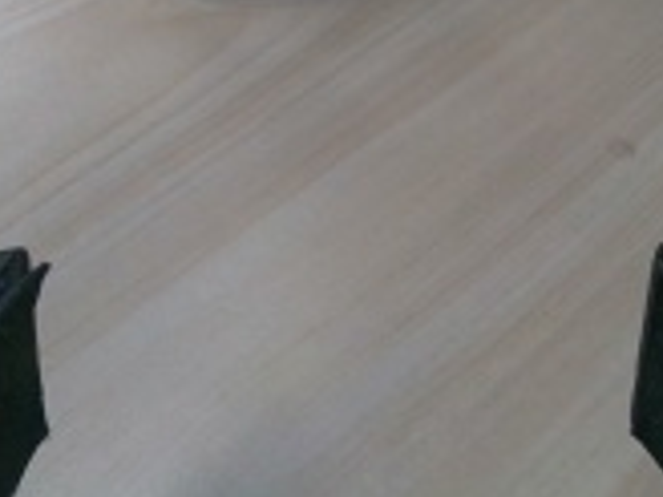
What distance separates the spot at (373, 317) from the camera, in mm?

Around 166 millimeters.

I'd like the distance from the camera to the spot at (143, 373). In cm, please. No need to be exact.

15 centimeters.

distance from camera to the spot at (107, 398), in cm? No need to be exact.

Roughly 15 centimeters from the viewpoint.

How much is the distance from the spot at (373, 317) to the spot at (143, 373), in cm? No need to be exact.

Just about 4 centimeters.

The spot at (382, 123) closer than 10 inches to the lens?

yes

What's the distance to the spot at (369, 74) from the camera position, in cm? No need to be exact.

The depth is 21 centimeters.

